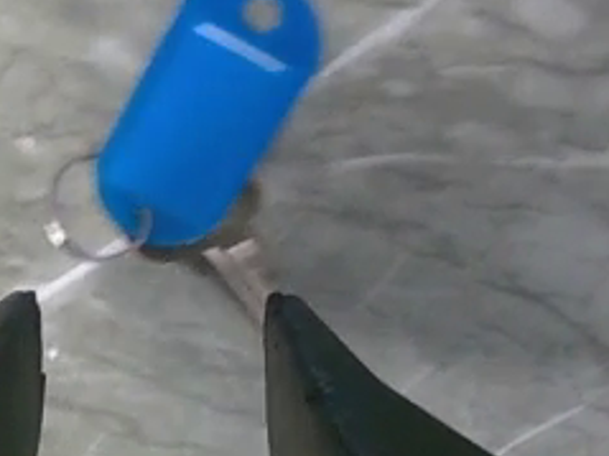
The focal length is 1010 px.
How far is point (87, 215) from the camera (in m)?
0.171
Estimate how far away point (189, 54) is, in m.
0.149
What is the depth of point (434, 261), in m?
0.164
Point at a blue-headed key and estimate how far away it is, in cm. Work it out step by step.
Position in the image: (230, 70)
Edge pixels: (146, 72), (268, 146)
Size in pixels = √((268 − 146)² + (146 − 72)²) = 143 px
Real size ≈ 2.2 cm
Depth = focal length × real size ÷ size in pixels = 1010 × 2.2 ÷ 143 = 15.5 cm
